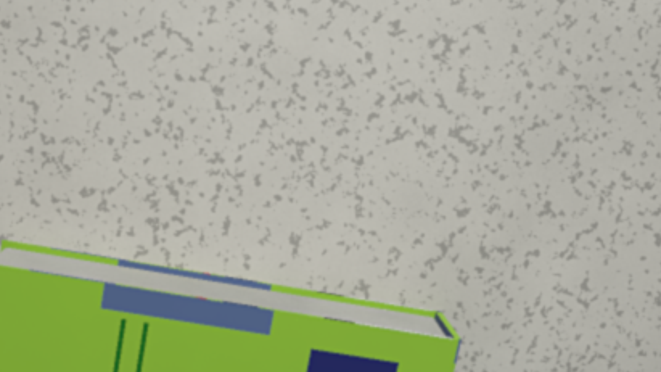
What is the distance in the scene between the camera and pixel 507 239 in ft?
0.822

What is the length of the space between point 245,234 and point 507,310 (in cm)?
8.5

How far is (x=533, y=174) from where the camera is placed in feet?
0.813

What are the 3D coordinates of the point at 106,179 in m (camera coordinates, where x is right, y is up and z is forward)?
(-0.066, 0.002, 0.235)

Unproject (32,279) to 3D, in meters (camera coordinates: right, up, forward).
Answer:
(-0.080, -0.025, 0.212)

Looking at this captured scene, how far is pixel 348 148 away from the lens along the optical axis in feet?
0.790

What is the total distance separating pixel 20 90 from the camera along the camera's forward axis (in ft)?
0.748

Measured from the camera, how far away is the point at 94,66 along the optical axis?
22.9 cm

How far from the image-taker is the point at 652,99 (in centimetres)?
24.8

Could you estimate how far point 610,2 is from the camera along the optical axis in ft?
0.792

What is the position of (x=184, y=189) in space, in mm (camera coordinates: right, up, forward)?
(-43, -1, 238)

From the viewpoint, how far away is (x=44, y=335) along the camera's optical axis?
8.48 inches

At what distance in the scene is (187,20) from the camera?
23.0 centimetres
